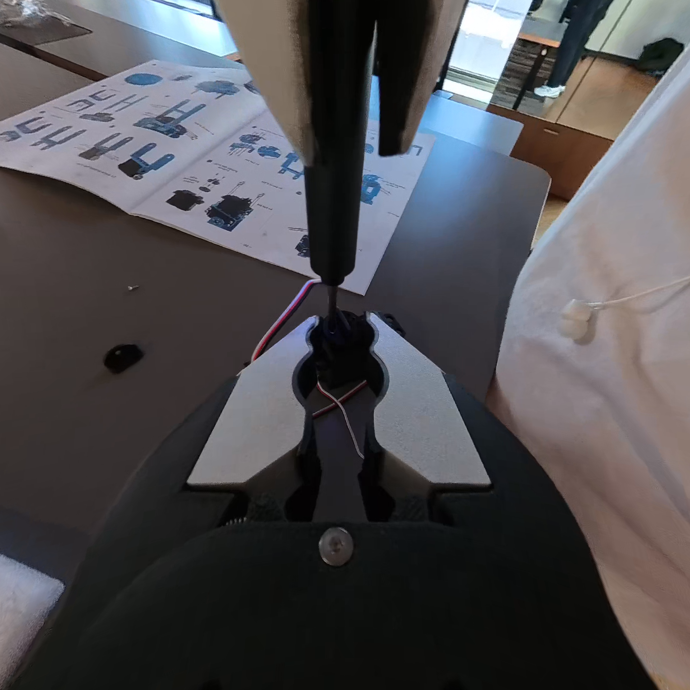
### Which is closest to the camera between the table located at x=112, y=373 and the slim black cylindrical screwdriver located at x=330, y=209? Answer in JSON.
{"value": "slim black cylindrical screwdriver"}

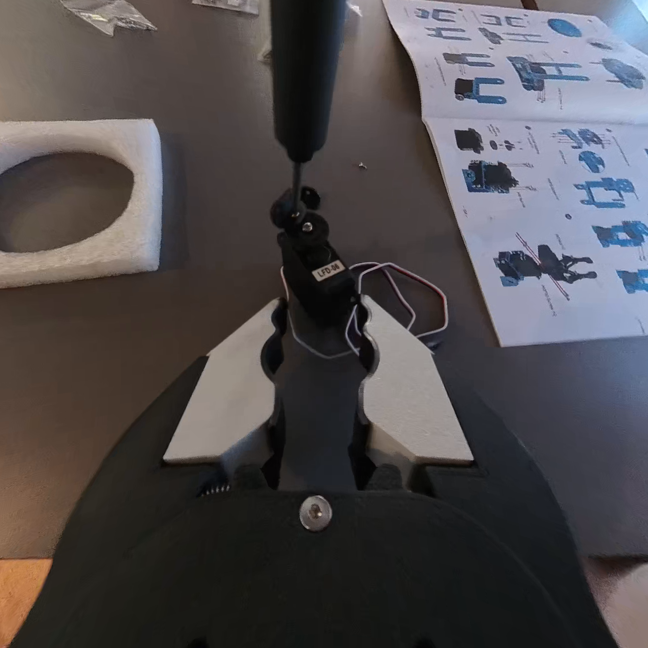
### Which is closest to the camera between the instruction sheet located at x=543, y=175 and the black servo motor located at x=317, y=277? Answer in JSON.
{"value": "black servo motor"}

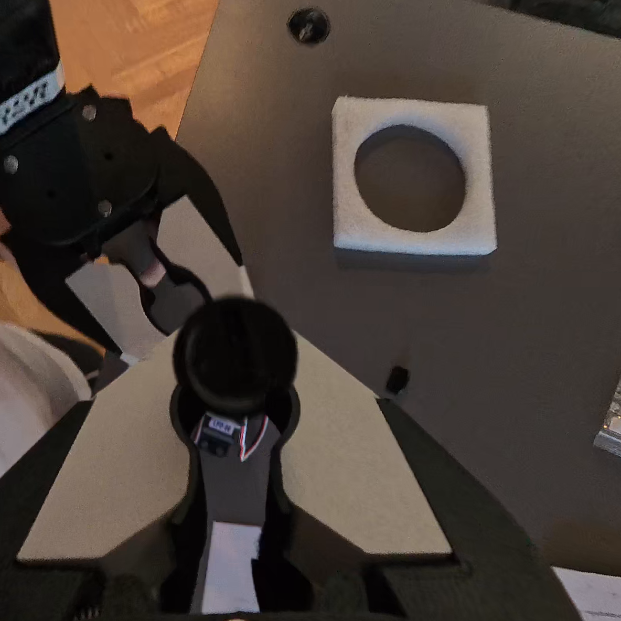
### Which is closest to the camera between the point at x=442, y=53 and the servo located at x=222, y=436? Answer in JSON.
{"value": "servo located at x=222, y=436"}

